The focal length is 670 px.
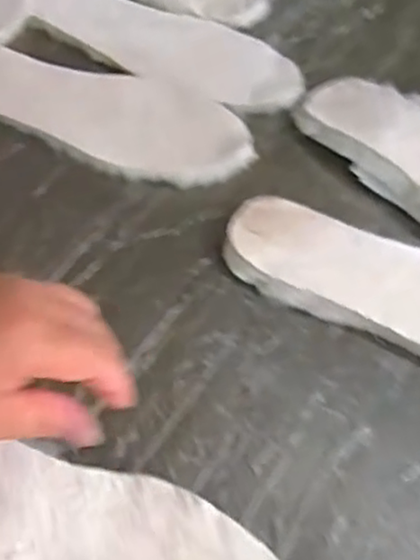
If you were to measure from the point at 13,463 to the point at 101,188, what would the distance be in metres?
0.21

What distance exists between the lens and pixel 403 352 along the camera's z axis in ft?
1.52

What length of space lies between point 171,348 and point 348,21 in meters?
0.38

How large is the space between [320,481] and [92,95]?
1.079 ft

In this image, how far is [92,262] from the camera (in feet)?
1.53

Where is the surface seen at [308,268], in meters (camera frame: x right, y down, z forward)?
(0.066, -0.010, 0.467)

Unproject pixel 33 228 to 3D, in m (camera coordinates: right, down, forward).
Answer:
(-0.125, -0.037, 0.465)

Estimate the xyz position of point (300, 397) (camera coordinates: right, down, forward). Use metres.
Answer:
(0.056, 0.072, 0.436)

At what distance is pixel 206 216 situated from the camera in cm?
49.7

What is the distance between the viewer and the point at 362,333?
0.46m

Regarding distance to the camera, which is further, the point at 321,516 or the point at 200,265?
the point at 200,265

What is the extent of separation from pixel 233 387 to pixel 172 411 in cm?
4.2

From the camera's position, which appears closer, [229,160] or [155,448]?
[155,448]

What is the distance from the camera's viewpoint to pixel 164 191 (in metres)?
0.51

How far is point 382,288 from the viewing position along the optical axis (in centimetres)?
46.7

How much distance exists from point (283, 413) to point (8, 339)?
21.0 cm

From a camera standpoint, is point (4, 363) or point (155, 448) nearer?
point (4, 363)

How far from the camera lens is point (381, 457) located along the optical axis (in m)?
0.42

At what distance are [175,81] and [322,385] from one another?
0.892ft

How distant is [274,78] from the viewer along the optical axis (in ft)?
1.81

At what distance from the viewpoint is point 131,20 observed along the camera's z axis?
57.5cm

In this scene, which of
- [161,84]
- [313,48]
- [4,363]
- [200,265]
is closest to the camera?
[4,363]

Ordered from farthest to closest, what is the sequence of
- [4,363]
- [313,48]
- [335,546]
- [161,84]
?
[313,48] > [161,84] > [335,546] > [4,363]
